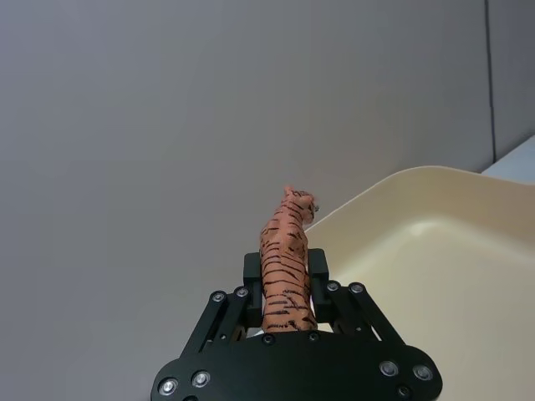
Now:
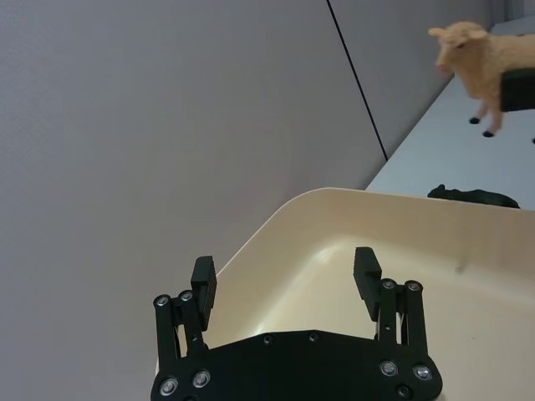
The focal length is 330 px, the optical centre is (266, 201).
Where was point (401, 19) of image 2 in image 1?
out of view
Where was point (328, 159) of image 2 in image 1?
[438, 145]
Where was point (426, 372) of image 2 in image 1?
on the gripper
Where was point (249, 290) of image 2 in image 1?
[347, 238]
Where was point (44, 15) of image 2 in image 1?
out of view
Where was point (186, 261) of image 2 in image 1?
hidden
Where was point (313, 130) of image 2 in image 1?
[433, 114]
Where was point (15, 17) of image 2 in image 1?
out of view
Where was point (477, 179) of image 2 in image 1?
out of view
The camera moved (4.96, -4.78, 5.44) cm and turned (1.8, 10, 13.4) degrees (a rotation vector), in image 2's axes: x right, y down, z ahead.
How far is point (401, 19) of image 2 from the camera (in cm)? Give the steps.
Match in image 1: out of view, so can't triangulate
Depth by eye ≈ 45.1 cm
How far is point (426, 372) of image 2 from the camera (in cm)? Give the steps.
Match in image 1: it moves with the camera, so can't triangulate
Depth by eye ≈ 10.2 cm
